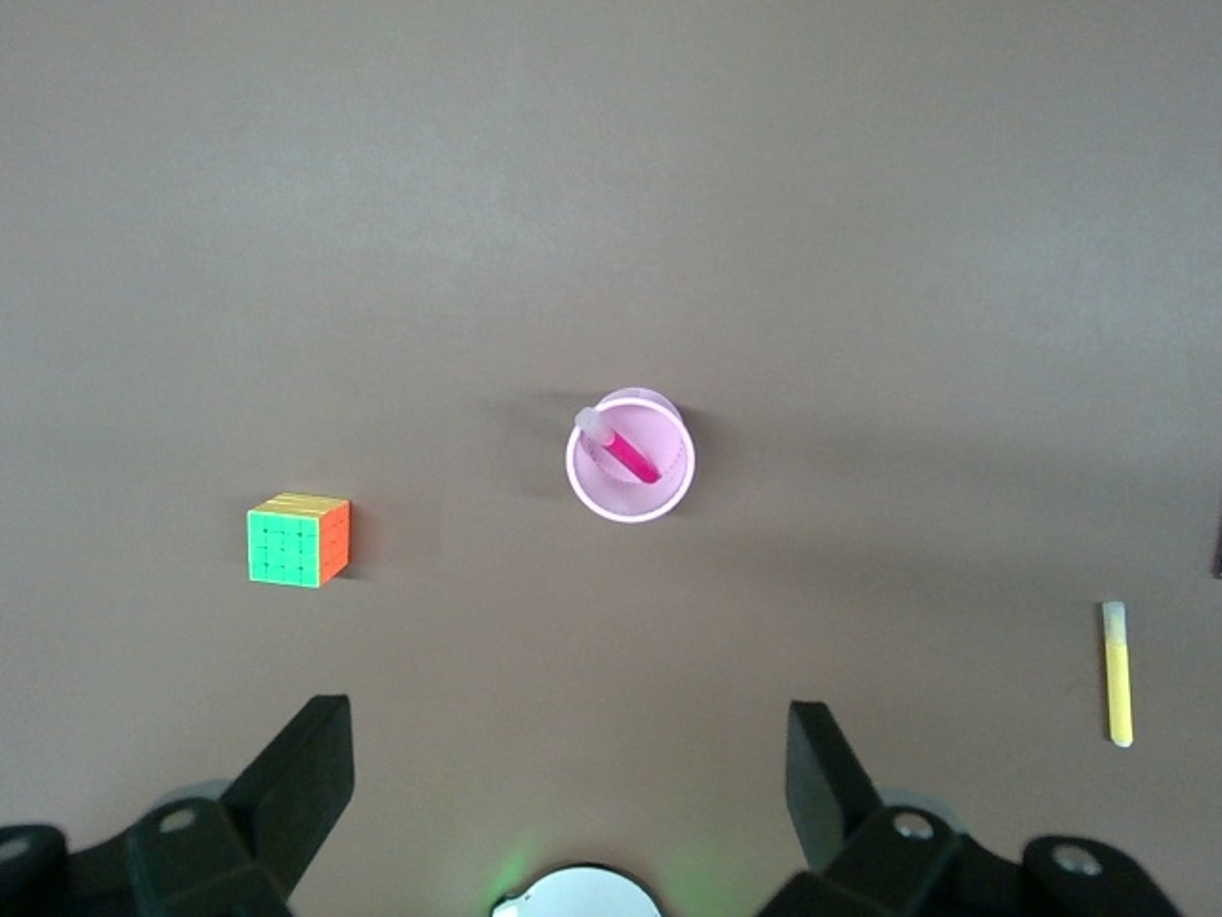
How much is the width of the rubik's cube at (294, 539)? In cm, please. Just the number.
7.8

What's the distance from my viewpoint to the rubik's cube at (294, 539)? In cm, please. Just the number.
58.9

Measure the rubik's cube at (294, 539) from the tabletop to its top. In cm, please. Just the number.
5.8

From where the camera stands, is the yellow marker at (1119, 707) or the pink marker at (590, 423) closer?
pink marker

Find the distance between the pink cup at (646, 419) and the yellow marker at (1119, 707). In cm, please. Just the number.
47.4

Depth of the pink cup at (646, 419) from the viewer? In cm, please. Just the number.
59.2

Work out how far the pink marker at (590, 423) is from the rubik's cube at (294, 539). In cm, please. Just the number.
26.8

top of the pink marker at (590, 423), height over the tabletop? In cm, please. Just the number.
10.4

